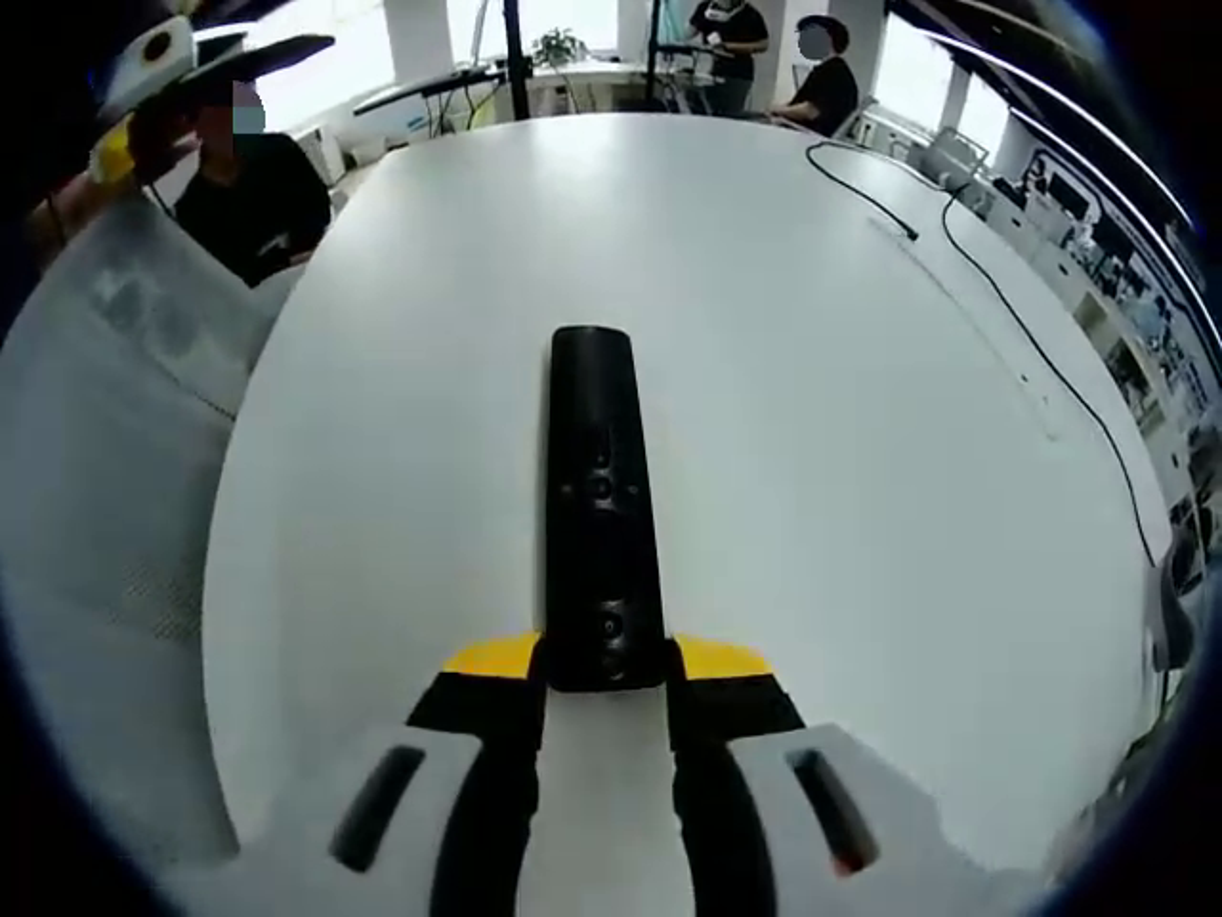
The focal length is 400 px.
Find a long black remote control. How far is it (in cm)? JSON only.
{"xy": [604, 639], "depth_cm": 11.0}
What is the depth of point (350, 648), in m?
0.12
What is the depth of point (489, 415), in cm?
17.4
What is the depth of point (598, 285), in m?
0.22
